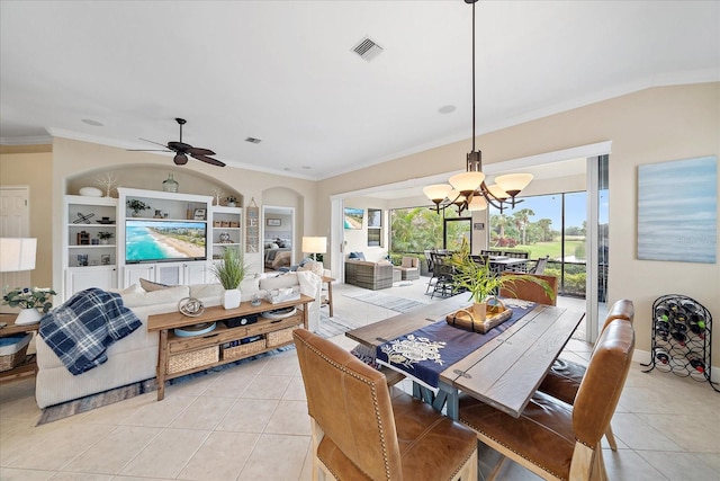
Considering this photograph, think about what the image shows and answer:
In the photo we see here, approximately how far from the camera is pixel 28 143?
4465 mm

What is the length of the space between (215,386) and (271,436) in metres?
0.90

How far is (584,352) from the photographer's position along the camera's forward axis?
3016 millimetres

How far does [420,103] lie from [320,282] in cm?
264

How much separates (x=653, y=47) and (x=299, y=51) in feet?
9.88

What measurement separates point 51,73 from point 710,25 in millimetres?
5786

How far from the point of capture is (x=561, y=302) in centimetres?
548

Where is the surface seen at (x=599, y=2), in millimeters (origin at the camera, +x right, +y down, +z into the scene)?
(1641, -1629, 1799)

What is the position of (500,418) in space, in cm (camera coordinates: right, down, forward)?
(69, 87, 129)

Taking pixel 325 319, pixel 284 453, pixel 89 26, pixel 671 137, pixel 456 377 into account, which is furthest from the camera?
pixel 325 319

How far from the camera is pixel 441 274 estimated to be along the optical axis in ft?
18.9

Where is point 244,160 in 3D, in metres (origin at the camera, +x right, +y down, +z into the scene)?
(-2.55, -1.77, 5.80)

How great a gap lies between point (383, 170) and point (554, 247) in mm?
4754

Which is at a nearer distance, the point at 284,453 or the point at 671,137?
the point at 284,453

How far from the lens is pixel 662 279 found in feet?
8.52

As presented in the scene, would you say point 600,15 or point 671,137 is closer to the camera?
point 600,15

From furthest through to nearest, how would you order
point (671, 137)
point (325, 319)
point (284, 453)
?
point (325, 319), point (671, 137), point (284, 453)

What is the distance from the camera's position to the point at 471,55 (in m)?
2.33

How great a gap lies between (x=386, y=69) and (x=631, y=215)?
2.96 meters

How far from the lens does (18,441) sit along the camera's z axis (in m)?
1.72

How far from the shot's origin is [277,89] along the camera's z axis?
2932 mm

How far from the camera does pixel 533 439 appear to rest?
1164 millimetres

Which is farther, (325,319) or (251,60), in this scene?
(325,319)
